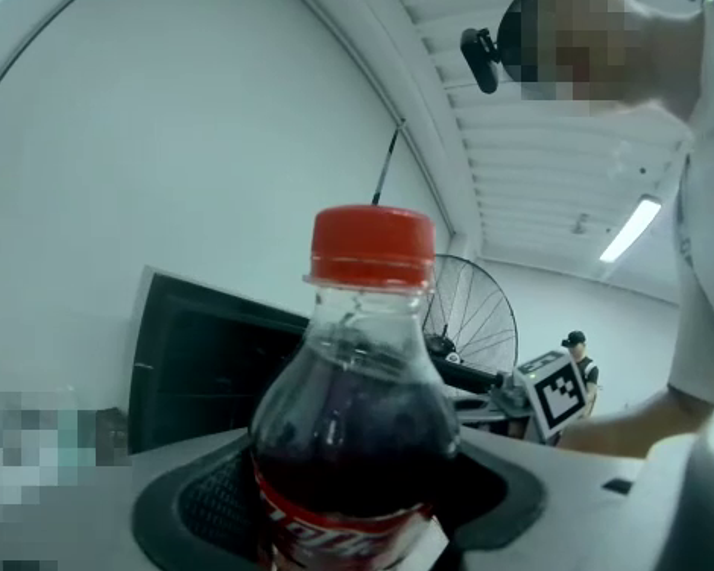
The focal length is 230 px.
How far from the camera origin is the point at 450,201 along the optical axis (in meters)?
2.405

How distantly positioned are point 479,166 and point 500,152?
28.5 cm

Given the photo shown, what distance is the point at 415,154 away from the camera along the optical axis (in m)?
1.853

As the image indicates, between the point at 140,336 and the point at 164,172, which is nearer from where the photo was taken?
the point at 140,336

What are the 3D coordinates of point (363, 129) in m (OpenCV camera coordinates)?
(0.053, -0.978, 1.314)

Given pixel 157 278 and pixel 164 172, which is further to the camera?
pixel 164 172

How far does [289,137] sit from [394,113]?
1.017m

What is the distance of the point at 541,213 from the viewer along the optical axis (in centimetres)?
232.3

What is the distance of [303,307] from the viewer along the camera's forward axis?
1.138 m

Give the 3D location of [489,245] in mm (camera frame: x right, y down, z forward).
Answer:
(2126, -674, 3434)

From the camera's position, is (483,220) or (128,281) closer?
(128,281)

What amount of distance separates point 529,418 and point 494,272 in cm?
375.3

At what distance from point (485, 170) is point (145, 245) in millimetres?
2799

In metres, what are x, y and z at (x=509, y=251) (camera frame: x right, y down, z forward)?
(2.374, -0.570, 3.256)

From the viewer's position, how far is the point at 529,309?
2915mm

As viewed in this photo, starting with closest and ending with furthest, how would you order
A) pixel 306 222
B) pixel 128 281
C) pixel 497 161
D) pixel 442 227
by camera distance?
pixel 128 281, pixel 306 222, pixel 497 161, pixel 442 227

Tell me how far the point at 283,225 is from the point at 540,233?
10.670 ft

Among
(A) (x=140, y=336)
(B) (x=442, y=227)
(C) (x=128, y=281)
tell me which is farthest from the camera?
(B) (x=442, y=227)

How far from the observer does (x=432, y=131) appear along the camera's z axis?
1.647 meters

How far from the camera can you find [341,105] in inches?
44.52

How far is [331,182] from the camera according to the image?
117.5 cm

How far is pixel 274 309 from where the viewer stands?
332mm

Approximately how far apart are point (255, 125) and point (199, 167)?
0.305m
